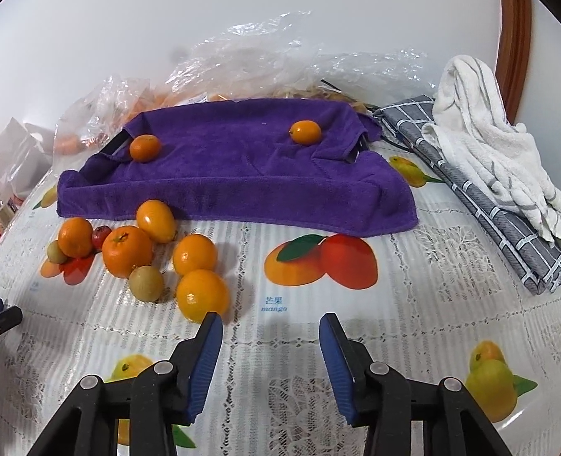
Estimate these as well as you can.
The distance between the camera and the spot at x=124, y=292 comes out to 16.9 cm.
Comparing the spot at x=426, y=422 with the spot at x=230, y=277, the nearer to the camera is the spot at x=426, y=422.
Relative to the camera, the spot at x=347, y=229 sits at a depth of 20.1 cm.
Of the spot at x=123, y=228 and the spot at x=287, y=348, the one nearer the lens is the spot at x=287, y=348.
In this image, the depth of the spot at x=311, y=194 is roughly 19.5 cm.
